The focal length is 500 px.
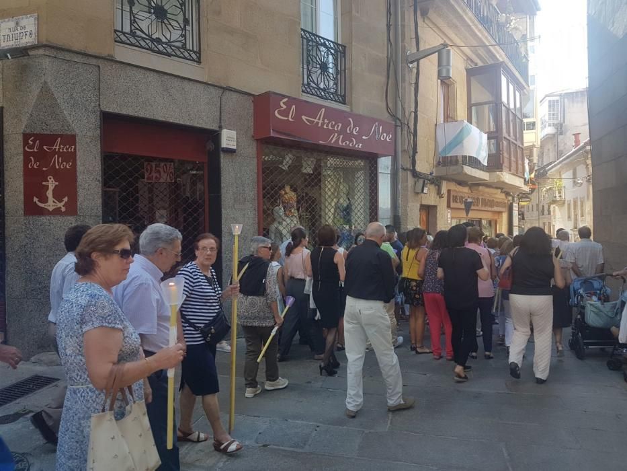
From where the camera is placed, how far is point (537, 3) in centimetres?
2305

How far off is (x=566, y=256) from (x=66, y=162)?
27.1 ft

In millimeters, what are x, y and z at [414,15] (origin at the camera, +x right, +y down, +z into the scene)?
(2357, -5111, 11719)

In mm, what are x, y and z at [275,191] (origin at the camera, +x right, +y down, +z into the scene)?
(-674, -774, 8875)

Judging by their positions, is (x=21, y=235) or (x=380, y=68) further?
(x=380, y=68)

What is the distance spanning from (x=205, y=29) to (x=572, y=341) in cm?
675

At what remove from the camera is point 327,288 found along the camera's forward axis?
596cm

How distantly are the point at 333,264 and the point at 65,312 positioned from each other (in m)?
3.96

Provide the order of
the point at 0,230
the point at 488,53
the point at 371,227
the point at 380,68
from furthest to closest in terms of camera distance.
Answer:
the point at 488,53 > the point at 380,68 > the point at 0,230 > the point at 371,227

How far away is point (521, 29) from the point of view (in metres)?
22.6

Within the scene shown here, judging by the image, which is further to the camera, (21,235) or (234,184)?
(234,184)

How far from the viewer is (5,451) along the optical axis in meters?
2.23

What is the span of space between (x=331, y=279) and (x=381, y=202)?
5.15 meters

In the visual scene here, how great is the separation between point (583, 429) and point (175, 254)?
3.71 m

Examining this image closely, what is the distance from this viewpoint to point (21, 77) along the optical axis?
575 centimetres

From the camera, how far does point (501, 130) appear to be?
15359mm

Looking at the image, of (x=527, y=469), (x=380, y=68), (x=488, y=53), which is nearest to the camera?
(x=527, y=469)

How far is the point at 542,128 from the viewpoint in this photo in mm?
43469

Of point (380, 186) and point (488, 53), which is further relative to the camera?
point (488, 53)

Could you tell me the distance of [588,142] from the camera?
23.7 meters

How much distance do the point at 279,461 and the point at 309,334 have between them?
311 centimetres

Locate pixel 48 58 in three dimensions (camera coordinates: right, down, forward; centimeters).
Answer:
(-299, -199, 570)

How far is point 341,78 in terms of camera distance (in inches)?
391
